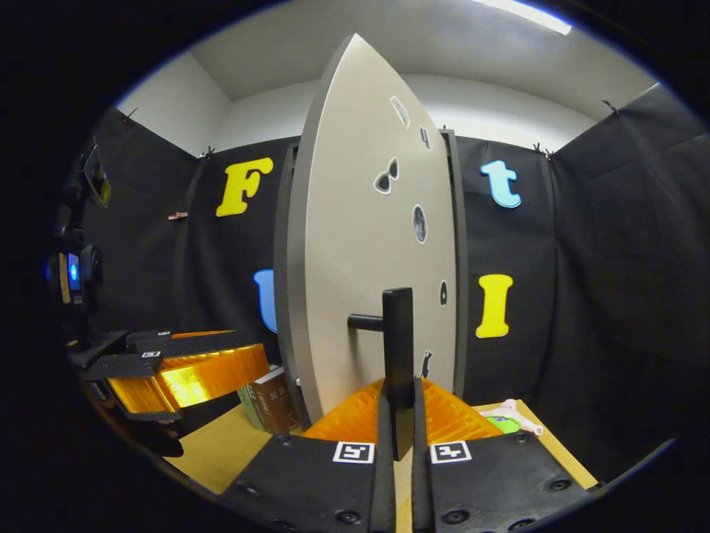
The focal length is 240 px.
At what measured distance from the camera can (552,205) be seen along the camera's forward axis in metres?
0.444

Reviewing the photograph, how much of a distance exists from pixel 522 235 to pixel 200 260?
79.7 cm

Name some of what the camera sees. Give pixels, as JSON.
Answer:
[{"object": "table", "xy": [222, 444]}, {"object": "door", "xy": [362, 245]}]

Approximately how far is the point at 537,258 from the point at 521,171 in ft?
0.881

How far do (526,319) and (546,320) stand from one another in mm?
67

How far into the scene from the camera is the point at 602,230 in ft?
1.047

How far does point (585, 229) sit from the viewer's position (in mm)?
366

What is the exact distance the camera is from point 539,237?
0.451m

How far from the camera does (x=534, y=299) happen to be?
0.449 m

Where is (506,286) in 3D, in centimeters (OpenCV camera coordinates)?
(33.9, 5.2, 45.1)

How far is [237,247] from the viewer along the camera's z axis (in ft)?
1.703

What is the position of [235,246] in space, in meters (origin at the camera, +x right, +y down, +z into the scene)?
(-0.291, -0.056, 0.520)

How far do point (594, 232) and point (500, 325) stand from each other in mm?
366

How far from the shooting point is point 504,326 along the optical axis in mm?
447

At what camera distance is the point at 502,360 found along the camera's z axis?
0.455 metres
